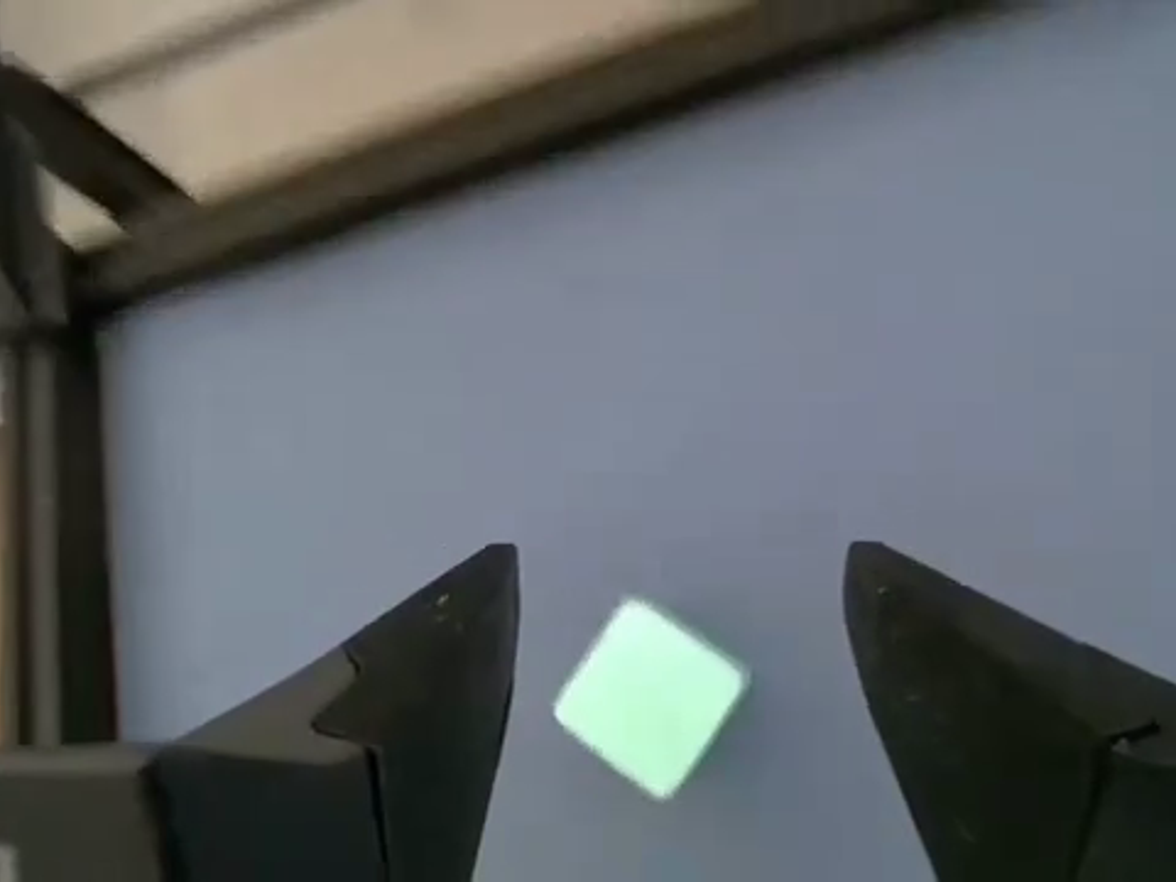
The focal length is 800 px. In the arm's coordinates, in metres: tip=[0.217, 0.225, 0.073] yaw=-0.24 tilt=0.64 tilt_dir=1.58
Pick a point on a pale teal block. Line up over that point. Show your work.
Pale teal block: at (652, 699)
Going straight down, the gripper lands at: (715, 619)
Error right in the picture: about -0.012 m
Error up in the picture: about -0.017 m
Picture right, in the arm's axes = (cos(yaw), sin(yaw)) = (cos(-0.24), sin(-0.24)) = (0.971, -0.238)
Picture up, in the arm's axes = (-sin(yaw), cos(yaw)) = (0.238, 0.971)
Move = error right * picture right + error up * picture up = -0.012 * (0.971, -0.238) + (-0.017) * (0.238, 0.971) = (-0.016, -0.014) m
Target = tip + move = (0.217, 0.225) + (-0.016, -0.014) = (0.201, 0.211) m
Distance to move = sqrt((-0.016)^2 + (-0.014)^2) = 0.021 m
Lined up already (within 0.02 m)? 0.021 >= 0.02, so no
